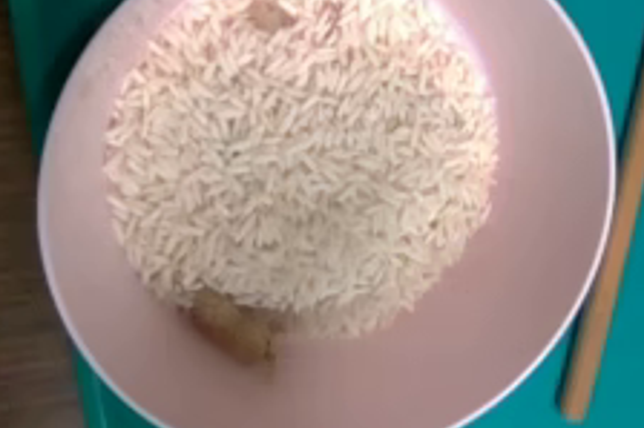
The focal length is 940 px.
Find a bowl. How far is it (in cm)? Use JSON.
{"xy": [355, 400], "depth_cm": 21.6}
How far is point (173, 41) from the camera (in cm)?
20.7
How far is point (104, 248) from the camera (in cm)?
20.3
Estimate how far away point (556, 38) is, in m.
0.199
